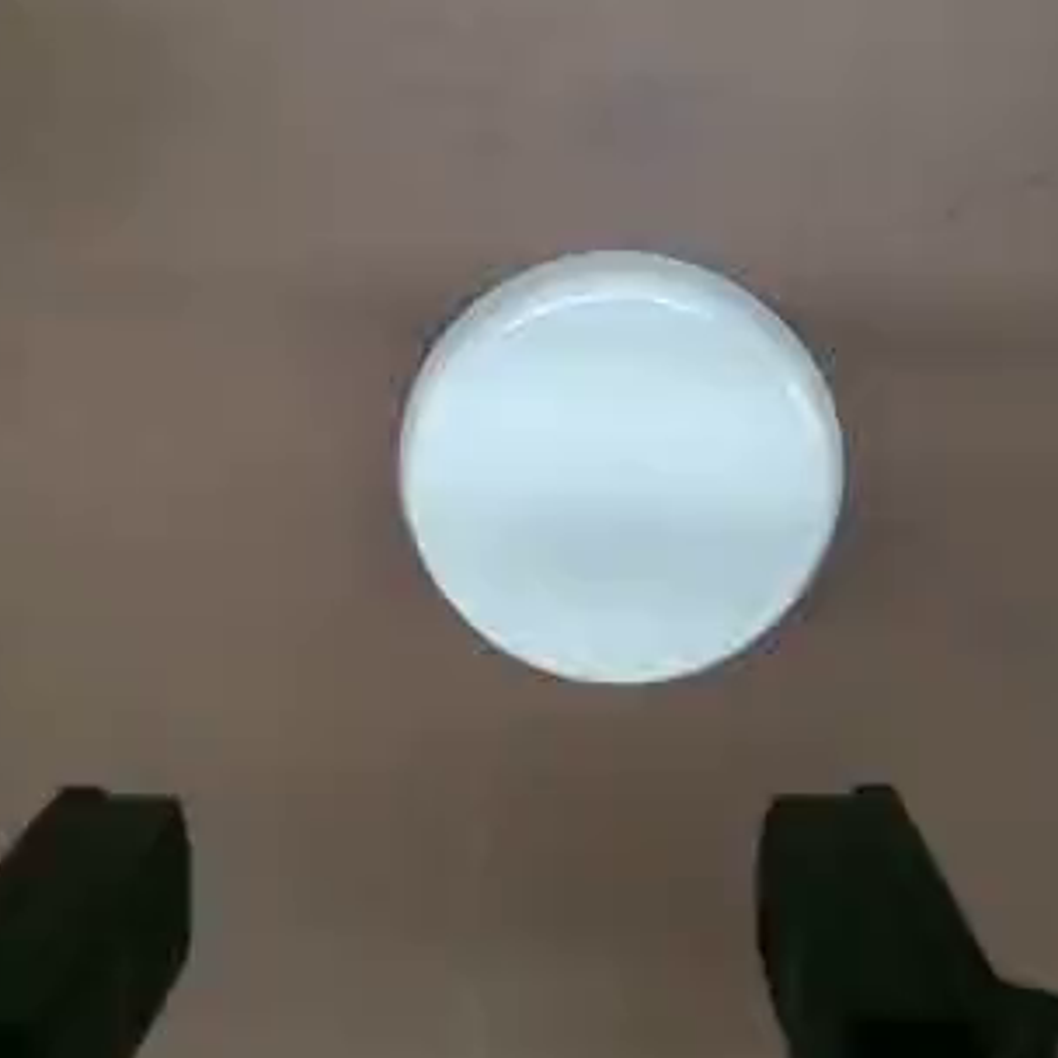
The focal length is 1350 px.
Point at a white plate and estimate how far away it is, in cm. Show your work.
Position in the image: (624, 464)
Endpoints: (398, 468), (843, 468)
Size in the image = 843 - 398 = 445 px
True size ≈ 17.6 cm
Depth = focal length × true size / size in the image = 1350 × 17.6 / 445 = 53.4 cm
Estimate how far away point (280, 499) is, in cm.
57.7
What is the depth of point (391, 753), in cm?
59.6
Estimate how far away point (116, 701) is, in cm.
60.4
